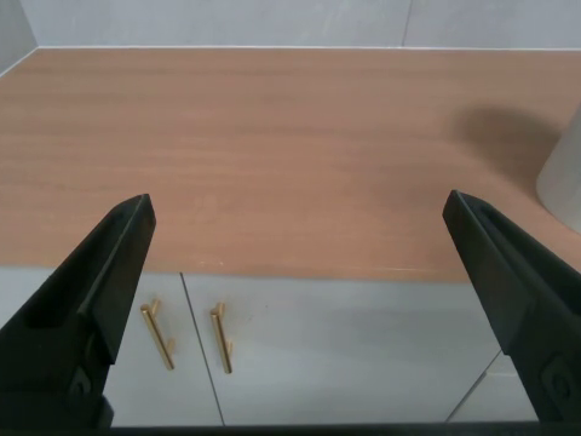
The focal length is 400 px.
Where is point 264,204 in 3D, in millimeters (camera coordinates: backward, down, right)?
(-475, -17, -32)

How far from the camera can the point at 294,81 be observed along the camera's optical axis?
2.436ft

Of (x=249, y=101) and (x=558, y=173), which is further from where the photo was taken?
(x=249, y=101)

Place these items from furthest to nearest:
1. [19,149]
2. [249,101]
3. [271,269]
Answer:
[249,101], [19,149], [271,269]

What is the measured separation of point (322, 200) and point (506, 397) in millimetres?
519

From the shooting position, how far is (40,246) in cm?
41.5

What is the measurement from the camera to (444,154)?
57.0cm

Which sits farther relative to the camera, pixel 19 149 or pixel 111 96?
pixel 111 96

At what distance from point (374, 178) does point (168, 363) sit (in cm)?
38.0

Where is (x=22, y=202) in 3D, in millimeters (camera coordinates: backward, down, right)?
(-467, -19, -330)

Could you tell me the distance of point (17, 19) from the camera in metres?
0.779

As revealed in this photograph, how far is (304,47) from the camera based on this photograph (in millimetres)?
867

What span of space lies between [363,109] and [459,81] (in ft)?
0.775

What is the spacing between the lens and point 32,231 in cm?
43.1

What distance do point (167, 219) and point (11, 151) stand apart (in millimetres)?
295

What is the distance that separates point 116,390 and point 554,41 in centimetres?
113.1

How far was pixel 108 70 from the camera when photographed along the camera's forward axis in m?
0.763

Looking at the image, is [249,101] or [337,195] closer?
[337,195]

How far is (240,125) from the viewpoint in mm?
612

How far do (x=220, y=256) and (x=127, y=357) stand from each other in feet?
1.013

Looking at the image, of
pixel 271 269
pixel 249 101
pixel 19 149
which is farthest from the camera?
pixel 249 101

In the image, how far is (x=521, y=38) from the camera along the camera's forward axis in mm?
851

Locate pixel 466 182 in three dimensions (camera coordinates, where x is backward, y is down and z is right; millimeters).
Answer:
(-522, -46, 227)
